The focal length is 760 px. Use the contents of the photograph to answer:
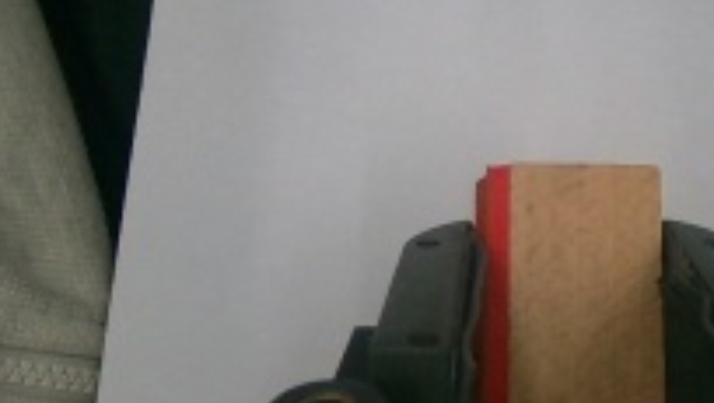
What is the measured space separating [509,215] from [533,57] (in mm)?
81

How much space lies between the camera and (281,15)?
0.165 meters

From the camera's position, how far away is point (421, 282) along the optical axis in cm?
8.3

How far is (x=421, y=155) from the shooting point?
0.151 metres

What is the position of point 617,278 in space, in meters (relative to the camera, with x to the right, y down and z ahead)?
(0.028, 0.008, 0.079)

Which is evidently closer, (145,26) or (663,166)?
(663,166)

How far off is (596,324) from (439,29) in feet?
0.308

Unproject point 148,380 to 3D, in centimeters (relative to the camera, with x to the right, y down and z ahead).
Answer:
(-3.7, 3.3, 14.7)

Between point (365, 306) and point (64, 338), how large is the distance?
3.36 inches

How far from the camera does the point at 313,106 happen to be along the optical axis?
0.518ft

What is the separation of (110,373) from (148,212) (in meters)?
0.031

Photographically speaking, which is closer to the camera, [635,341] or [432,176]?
[635,341]

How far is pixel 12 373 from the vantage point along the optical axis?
0.185 meters

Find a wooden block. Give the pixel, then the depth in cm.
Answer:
[586, 299], 7.9 cm

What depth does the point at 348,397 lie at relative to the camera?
0.224 feet

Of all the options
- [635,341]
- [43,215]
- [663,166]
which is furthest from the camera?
[43,215]

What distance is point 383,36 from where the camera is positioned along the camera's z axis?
6.31 inches

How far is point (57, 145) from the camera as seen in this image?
0.215m
